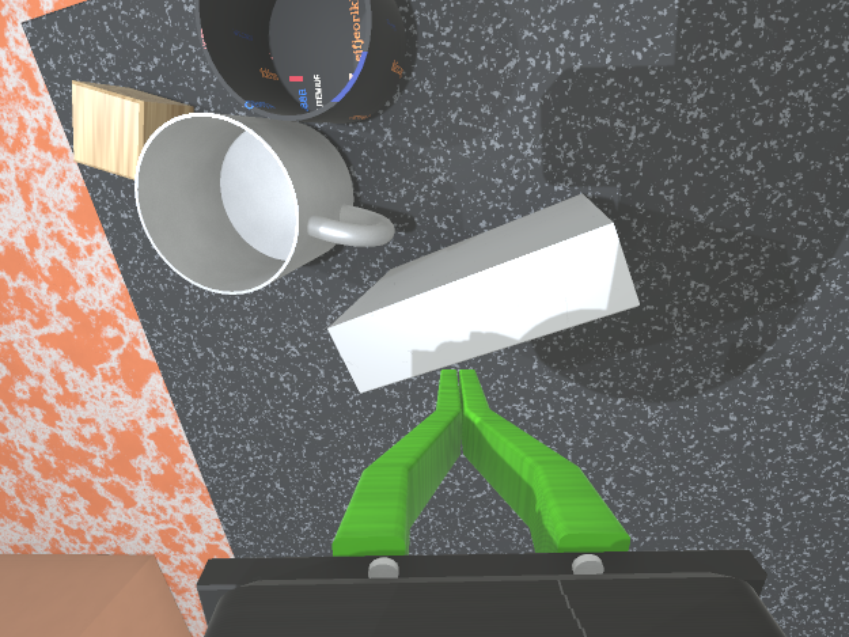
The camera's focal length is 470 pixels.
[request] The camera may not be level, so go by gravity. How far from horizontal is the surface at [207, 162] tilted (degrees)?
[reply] 90°.
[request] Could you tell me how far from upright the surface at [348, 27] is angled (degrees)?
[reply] 90°.
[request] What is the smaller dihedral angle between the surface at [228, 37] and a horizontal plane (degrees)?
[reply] 89°.
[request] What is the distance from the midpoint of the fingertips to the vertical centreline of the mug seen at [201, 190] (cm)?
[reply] 12.4 cm.
